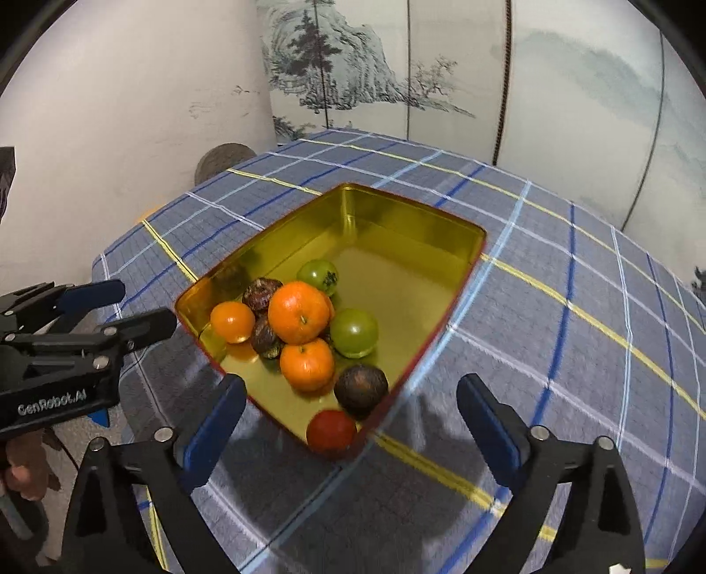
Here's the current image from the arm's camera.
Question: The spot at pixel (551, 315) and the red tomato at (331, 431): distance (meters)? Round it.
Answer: 0.23 m

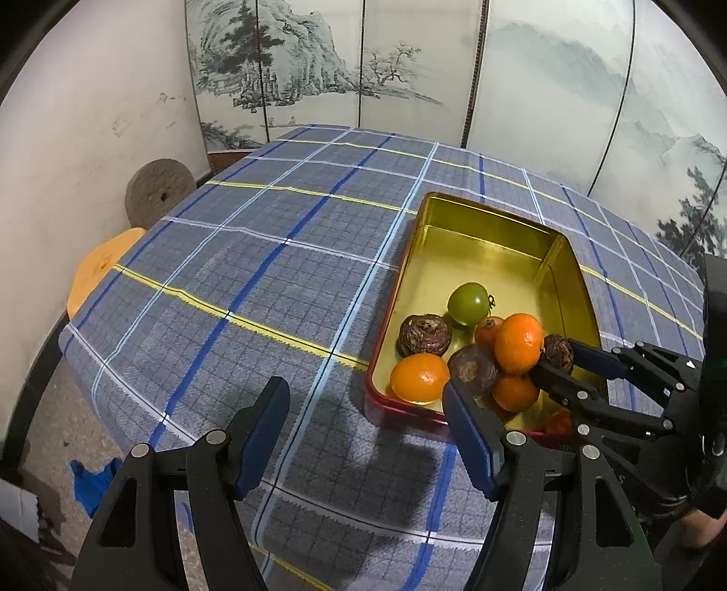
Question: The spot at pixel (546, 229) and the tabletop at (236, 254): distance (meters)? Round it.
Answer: 0.35 m

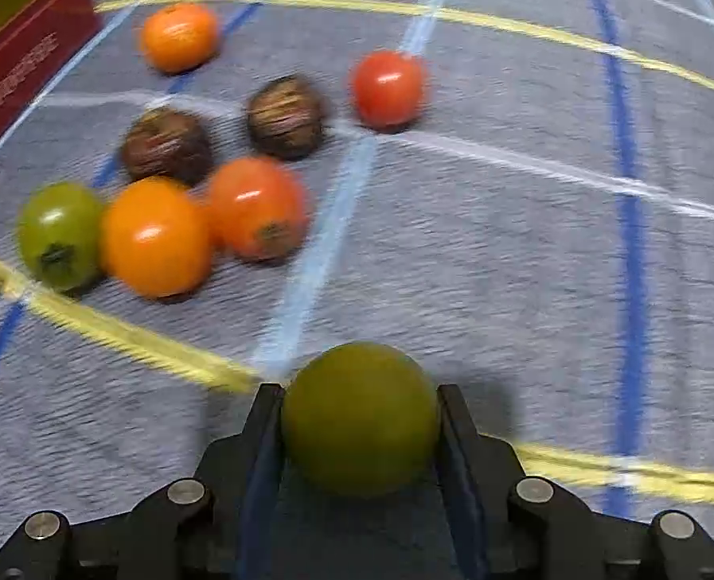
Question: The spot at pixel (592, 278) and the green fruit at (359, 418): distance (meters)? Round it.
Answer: 0.10 m

